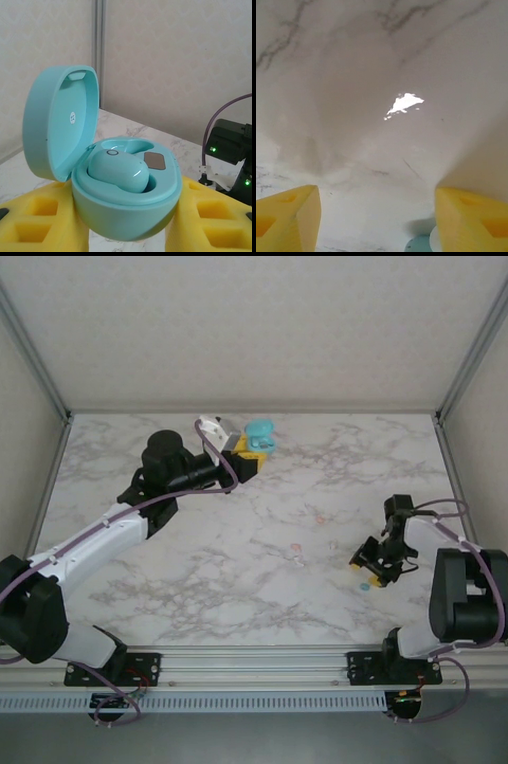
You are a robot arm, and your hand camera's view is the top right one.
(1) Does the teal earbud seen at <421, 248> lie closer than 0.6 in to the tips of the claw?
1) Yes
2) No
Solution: 2
